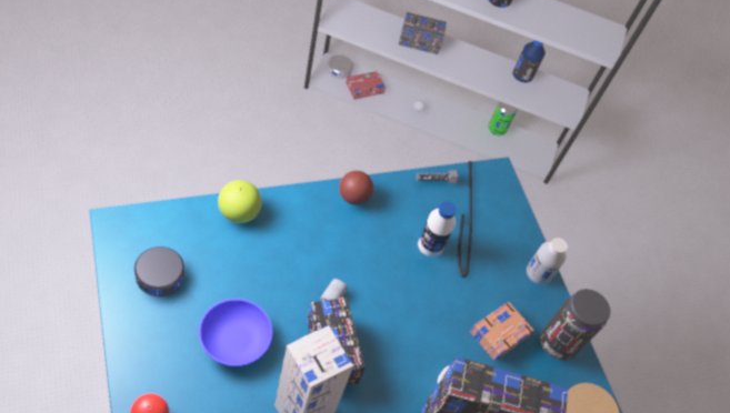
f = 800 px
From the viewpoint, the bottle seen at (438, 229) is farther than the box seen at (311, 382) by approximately 1 foot.
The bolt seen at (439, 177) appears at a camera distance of 5 feet.
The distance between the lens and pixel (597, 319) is 4 feet.
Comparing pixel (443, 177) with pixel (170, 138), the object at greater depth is pixel (170, 138).
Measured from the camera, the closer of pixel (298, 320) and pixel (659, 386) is pixel (298, 320).
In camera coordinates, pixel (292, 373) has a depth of 4 feet.
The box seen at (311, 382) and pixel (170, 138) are 5 feet apart.
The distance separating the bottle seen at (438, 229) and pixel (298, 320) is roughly 1 foot.
